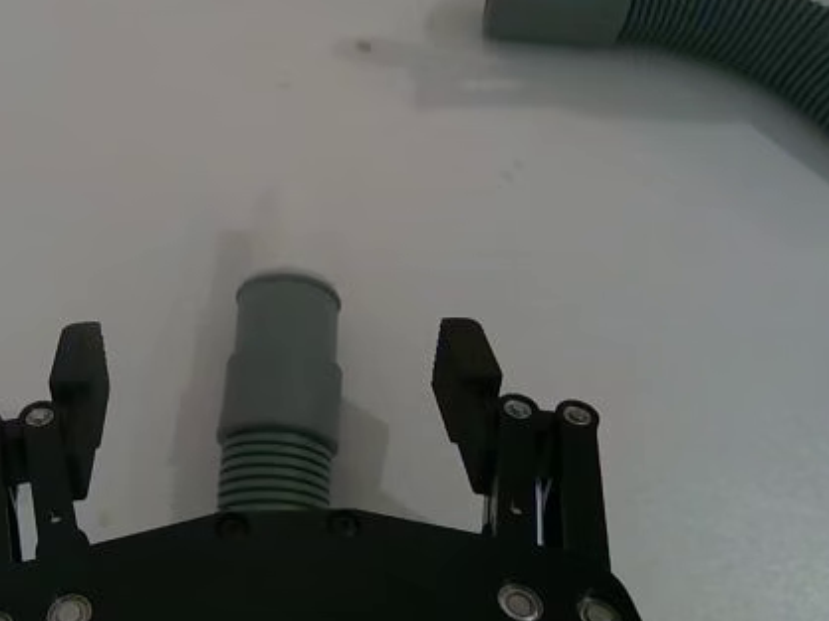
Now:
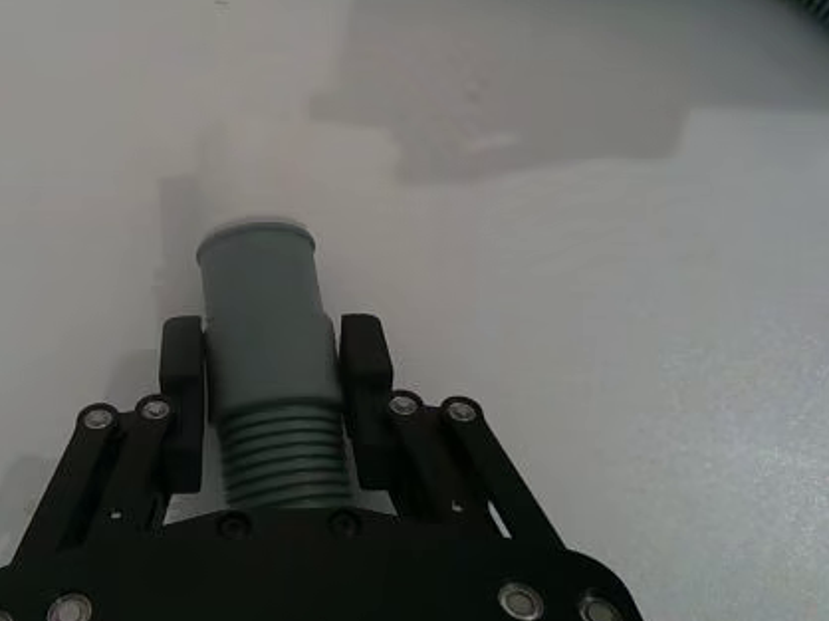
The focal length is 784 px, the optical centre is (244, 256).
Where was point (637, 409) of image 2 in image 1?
[653, 454]
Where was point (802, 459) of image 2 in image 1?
[808, 510]
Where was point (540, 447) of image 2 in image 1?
hidden
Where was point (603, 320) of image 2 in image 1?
[622, 374]
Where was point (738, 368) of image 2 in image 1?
[747, 424]
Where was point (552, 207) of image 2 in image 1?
[576, 273]
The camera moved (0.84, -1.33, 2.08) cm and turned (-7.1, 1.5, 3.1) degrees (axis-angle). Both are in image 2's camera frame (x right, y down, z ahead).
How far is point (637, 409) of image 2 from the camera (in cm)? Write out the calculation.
Match in image 1: (653, 454)
Lens distortion: small
With the camera's turn undone = (653, 454) rotated by (7.1, -1.5, -3.1) degrees = (626, 331)
Disparity in y = 331 - 409 = -78 px
Pixels from centre = 331 - 256 = 75 px
Depth = (focal length · move down - pixels from centre · move ahead) / disparity = (784 · (-1.33) - 75 · 2.08) / (-78) = (-1042.72 - 156) / (-78) = -1198.72 / (-78) = 15.4 cm
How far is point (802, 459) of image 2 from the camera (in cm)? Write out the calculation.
Match in image 1: (808, 510)
Lens distortion: too large to triangulate
Estimated depth ≈ 15.3 cm
